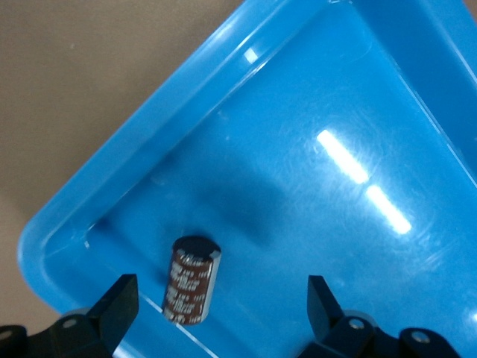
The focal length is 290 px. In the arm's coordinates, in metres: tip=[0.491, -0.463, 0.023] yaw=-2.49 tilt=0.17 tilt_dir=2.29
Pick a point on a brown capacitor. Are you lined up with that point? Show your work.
Brown capacitor: pixel (191, 279)
Where the gripper would land: (224, 265)
Offset right in the image ≈ -0.018 m
Offset up in the image ≈ 0.008 m (measured parallel to the ground, though from here the point appears below the landing spot)
Image right, in the arm's axes = (cos(yaw), sin(yaw)) = (cos(-2.49), sin(-2.49)) = (-0.795, -0.606)
Image up, in the arm's axes = (-sin(yaw), cos(yaw)) = (0.606, -0.795)
Move = offset right × image right + offset up × image up = -0.018 × (-0.795, -0.606) + 0.008 × (0.606, -0.795) = (0.019, 0.005) m
Target = tip + move = (0.491, -0.463) + (0.019, 0.005) = (0.510, -0.458) m
Distance to move = √(0.019² + 0.005²) = 0.01965 m
Lined up (within 0.02 m)? 0.01965 < 0.02, so yes
